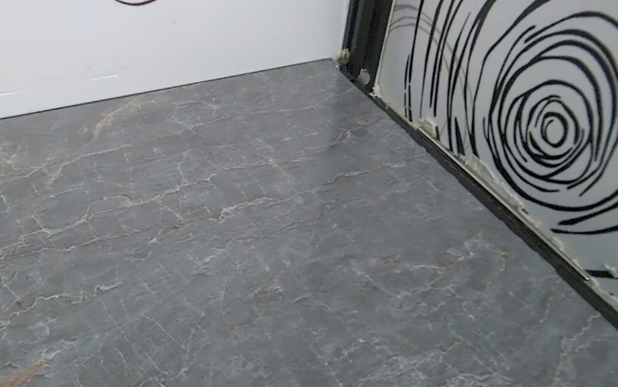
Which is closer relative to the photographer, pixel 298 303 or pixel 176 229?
pixel 298 303

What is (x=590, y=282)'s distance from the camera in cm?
35.1

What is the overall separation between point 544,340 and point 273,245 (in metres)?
0.14

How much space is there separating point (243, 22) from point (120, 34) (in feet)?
0.40

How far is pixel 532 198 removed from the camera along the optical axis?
0.39 meters

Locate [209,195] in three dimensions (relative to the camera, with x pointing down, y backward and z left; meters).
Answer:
(0.001, -0.309, 0.069)

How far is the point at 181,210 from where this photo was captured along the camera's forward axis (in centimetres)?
29.4

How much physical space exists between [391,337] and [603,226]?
0.552 ft

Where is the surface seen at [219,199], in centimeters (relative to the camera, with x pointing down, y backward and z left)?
(0.4, -30.7, 6.1)

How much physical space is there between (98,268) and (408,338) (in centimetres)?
17.0

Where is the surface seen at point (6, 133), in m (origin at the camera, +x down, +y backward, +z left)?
(-0.053, -0.346, 0.261)

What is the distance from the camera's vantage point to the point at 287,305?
246mm

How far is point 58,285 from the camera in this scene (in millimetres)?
231

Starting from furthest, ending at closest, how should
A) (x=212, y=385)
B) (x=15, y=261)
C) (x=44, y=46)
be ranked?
1. (x=44, y=46)
2. (x=15, y=261)
3. (x=212, y=385)

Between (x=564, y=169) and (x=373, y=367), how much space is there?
0.20 m

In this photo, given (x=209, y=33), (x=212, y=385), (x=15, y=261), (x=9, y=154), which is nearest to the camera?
(x=212, y=385)

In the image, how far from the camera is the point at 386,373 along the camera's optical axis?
225 millimetres

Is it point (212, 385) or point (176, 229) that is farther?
point (176, 229)

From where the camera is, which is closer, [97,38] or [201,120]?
[201,120]

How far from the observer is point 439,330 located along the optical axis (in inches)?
9.80

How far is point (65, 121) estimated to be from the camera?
0.37 m

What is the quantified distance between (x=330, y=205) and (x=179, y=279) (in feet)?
0.37

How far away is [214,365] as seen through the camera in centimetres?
21.1
